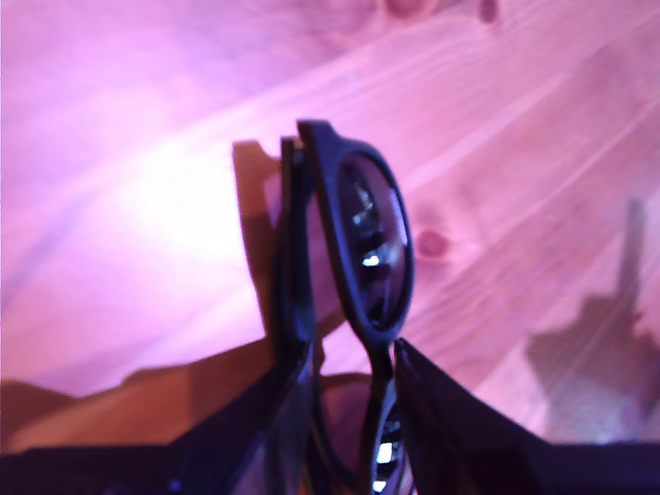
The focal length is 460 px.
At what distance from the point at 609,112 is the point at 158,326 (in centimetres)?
24.7

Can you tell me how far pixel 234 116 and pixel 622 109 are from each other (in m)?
0.23

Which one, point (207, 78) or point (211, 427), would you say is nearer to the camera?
point (211, 427)

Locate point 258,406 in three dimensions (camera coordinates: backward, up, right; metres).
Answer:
(-0.094, -0.031, -0.016)

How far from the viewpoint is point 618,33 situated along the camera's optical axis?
9.92 inches

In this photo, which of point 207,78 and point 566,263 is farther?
point 566,263

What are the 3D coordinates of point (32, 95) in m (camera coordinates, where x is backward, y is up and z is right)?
(-0.105, 0.035, -0.068)

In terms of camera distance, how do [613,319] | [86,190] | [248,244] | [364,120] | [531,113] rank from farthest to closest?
[613,319] > [531,113] > [364,120] > [248,244] > [86,190]

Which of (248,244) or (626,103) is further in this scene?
(626,103)

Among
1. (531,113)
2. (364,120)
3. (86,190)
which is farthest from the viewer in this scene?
(531,113)

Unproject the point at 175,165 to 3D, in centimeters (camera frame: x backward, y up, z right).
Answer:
(-12.3, 2.3, -4.2)

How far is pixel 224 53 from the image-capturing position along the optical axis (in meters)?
0.13

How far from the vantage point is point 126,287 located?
4.60 inches

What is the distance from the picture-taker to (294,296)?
0.13m

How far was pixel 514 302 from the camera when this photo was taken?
0.21 meters

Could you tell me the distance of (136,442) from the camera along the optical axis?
11.9cm

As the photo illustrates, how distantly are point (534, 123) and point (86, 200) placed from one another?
18.4 cm

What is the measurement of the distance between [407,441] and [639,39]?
27.5 centimetres

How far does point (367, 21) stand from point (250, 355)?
0.377 ft

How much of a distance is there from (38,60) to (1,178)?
1.10 inches

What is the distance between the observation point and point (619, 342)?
0.853 feet

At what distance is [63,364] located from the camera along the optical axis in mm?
110

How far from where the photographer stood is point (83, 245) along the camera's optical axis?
111 millimetres
